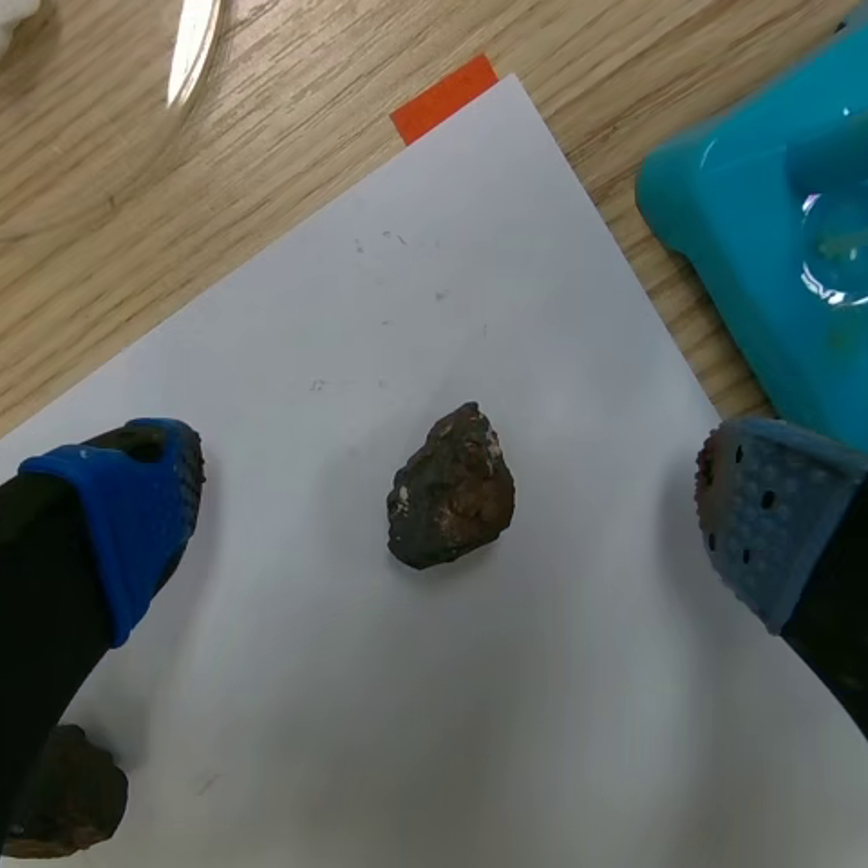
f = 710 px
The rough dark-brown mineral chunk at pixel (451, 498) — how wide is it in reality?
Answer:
Approx. 2.1 cm
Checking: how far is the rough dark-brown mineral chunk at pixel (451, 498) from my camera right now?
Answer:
Approx. 10.9 cm
